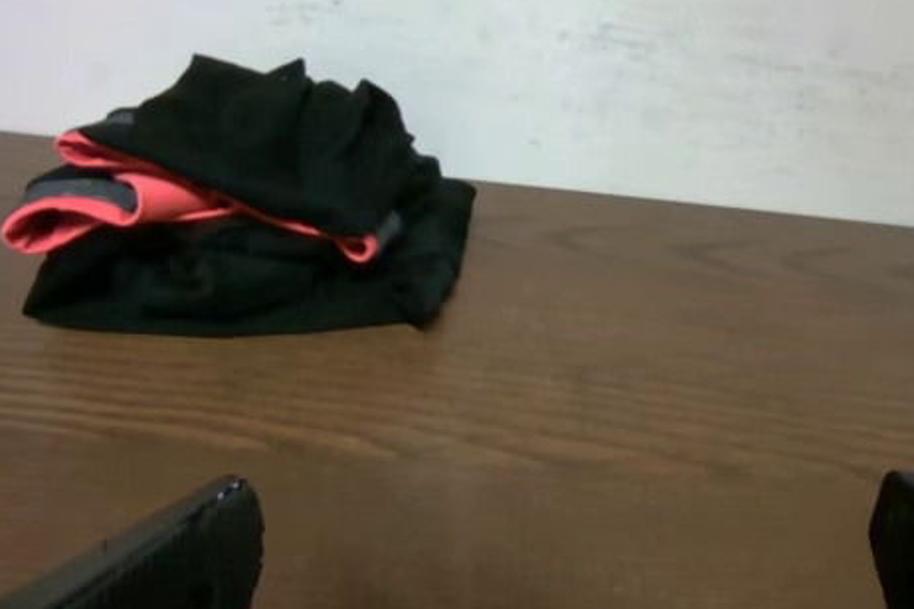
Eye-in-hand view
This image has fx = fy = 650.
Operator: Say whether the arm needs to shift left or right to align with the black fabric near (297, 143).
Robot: left
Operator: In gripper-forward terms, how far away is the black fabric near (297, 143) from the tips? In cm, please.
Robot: 29.8 cm
